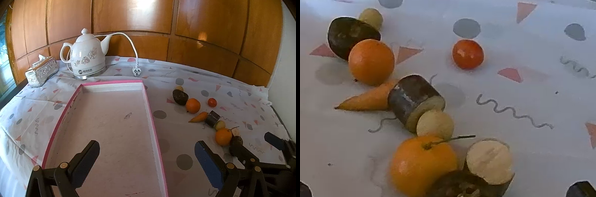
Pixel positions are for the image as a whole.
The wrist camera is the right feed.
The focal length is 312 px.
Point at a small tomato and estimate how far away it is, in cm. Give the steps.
Position in the image: (467, 53)
Edge pixels: (451, 54), (484, 54)
Apparent size = 484 - 451 = 33 px
Physical size: about 3.1 cm
Distance from the camera = focal length * physical size / apparent size = 312 * 3.1 / 33 = 29.3 cm
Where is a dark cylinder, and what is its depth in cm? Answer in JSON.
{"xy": [415, 100], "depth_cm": 21.4}
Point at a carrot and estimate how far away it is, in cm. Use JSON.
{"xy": [366, 100], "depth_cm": 23.7}
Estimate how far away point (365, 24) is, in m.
0.29
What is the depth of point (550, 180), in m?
0.21
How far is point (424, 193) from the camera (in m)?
0.18
